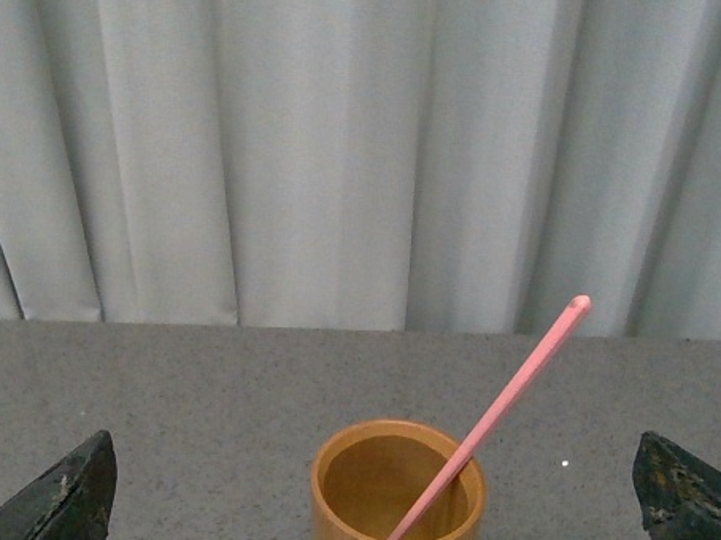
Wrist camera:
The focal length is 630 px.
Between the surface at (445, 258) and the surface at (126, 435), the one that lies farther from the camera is the surface at (445, 258).
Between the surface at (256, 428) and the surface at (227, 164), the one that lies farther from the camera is the surface at (227, 164).
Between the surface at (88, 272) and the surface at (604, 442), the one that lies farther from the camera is the surface at (88, 272).
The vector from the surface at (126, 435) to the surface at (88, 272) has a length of 0.199 meters.
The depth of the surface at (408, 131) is 0.564 meters.
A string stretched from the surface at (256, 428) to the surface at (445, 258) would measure 0.262 meters.
